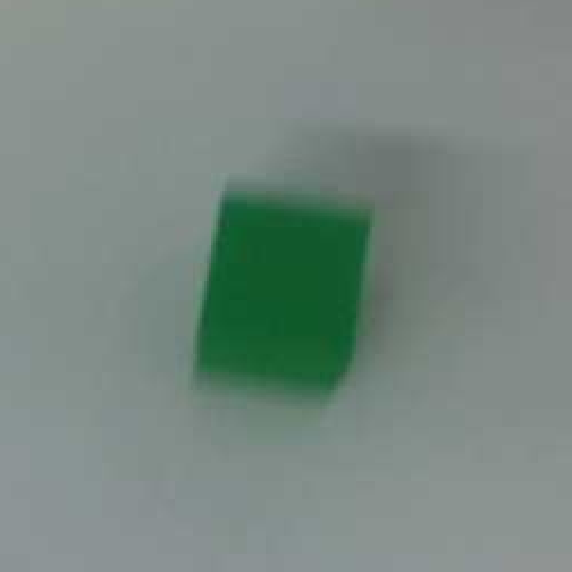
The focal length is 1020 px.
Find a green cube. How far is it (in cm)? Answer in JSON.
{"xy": [289, 253], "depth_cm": 32.4}
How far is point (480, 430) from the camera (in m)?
0.365
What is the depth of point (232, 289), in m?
0.321
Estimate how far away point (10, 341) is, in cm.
36.3
